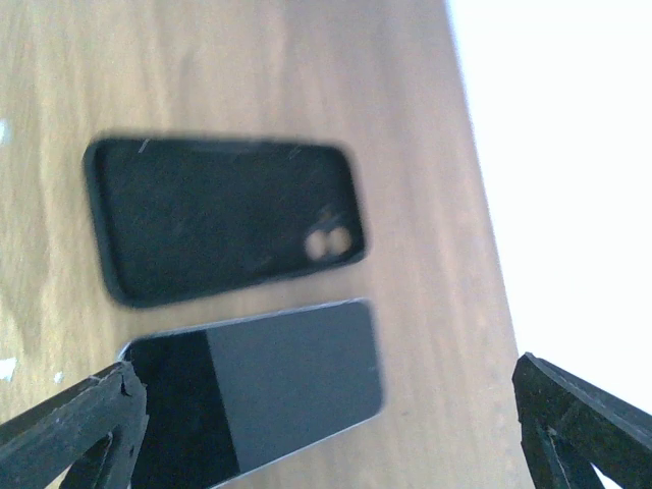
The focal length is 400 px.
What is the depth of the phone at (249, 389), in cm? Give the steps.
Real size ≈ 7.1 cm
Endpoints: (237, 320), (262, 464)
Apparent size = √((262 − 237)² + (464 − 320)²) = 146 px
Distance from the camera = focal length × real size / apparent size = 400 × 7.1 / 146 = 19.5 cm
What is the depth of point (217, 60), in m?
0.218
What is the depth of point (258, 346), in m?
0.200
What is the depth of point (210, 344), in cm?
18.5
